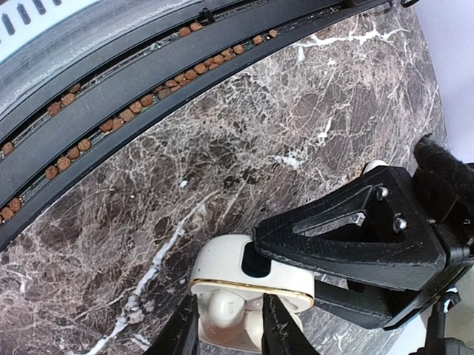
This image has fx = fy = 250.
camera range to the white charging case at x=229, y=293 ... 9.3 centimetres
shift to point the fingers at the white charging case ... 0.0 centimetres to the left and 0.5 centimetres up
